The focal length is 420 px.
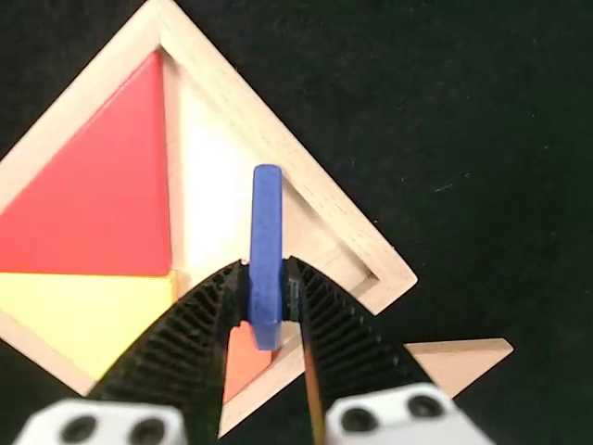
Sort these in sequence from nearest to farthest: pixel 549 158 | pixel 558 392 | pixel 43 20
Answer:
1. pixel 43 20
2. pixel 549 158
3. pixel 558 392

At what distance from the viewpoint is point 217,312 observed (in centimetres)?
10.4

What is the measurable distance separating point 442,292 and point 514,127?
64mm

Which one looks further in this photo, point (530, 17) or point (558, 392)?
point (558, 392)

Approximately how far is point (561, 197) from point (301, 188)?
93 mm

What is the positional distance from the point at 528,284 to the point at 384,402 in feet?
0.36

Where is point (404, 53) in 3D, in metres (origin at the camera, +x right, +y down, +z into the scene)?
(0.030, -0.052, 0.129)

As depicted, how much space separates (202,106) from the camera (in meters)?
0.13

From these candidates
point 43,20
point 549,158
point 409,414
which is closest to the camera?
point 409,414

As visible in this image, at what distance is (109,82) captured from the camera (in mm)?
127

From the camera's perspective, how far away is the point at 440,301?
16.0 cm

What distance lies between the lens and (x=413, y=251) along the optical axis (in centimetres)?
15.2

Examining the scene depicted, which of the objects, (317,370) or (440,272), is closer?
(317,370)

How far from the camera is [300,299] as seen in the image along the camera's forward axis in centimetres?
11.3

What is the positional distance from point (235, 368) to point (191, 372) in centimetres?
7.7

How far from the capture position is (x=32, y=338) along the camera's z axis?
0.15m

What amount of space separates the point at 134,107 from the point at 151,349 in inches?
2.94

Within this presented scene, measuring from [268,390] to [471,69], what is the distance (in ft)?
0.45

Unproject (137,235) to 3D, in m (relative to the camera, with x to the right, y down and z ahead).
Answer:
(-0.057, 0.004, 0.142)

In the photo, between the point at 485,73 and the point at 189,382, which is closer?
the point at 189,382

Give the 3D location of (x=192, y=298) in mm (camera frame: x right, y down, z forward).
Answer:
(-30, 20, 110)

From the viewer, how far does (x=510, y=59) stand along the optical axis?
0.13m

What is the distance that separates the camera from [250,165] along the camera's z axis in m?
0.14
